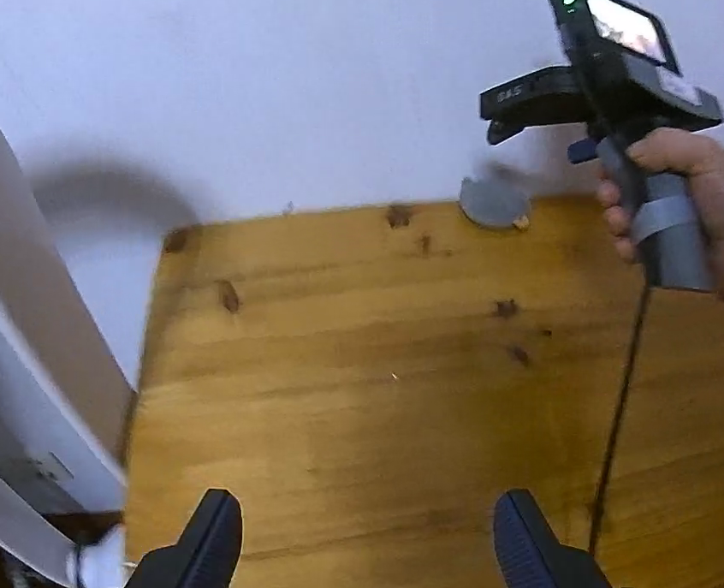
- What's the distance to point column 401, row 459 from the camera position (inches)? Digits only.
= 12.6
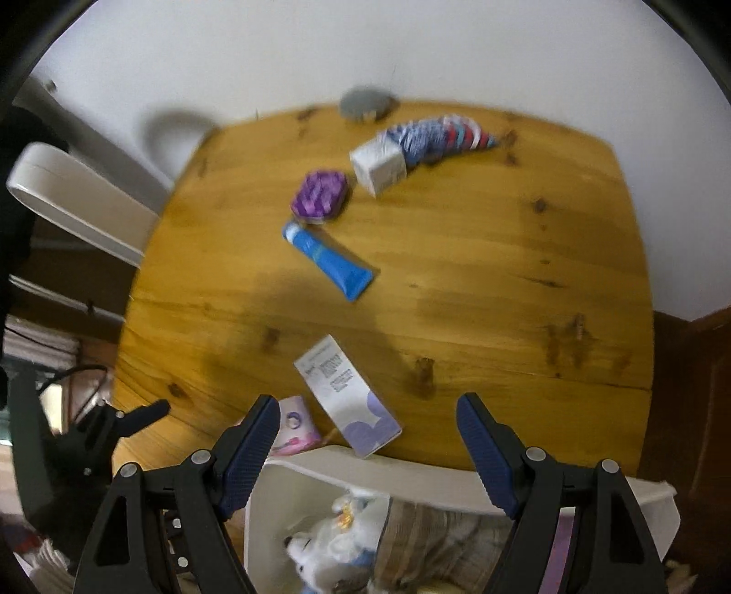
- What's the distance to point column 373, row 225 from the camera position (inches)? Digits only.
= 9.8
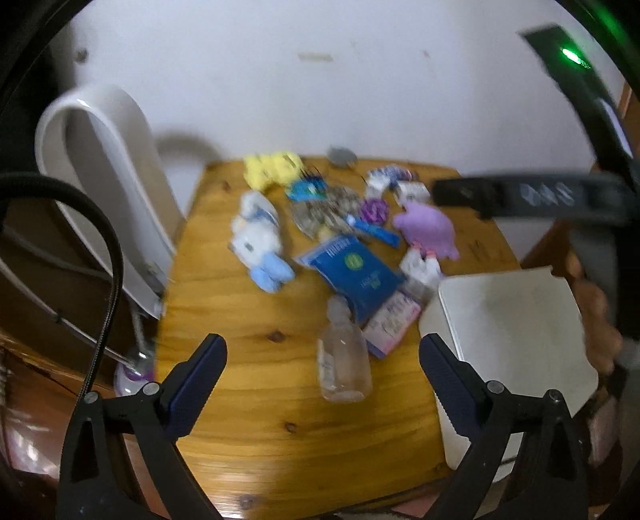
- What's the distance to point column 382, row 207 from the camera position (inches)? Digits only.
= 16.6
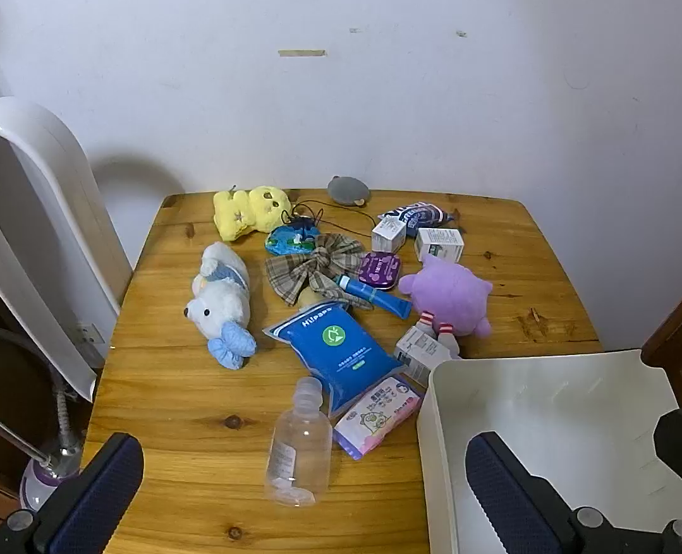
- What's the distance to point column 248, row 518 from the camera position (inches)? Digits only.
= 11.7
